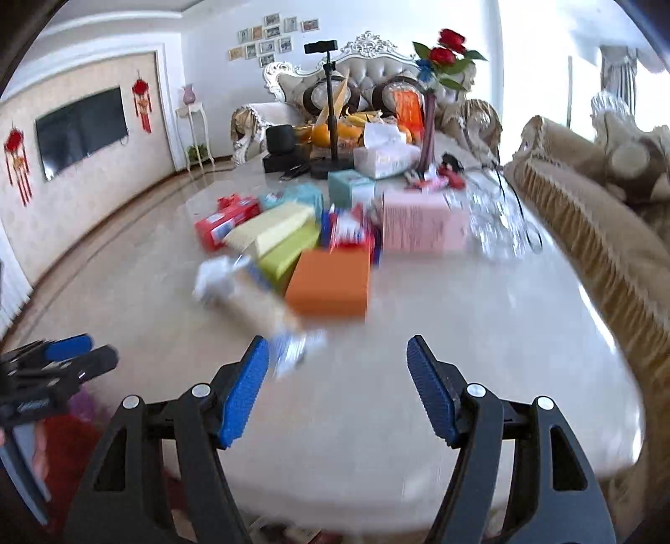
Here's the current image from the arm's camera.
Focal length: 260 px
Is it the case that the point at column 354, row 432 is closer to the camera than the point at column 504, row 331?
yes

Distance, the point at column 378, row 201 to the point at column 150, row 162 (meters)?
3.478 metres

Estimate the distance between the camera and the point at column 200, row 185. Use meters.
2.363 metres

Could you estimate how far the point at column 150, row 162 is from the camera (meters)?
2.389 metres

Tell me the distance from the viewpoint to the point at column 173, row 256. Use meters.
0.327 metres

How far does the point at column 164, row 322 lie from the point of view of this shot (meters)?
0.224 metres

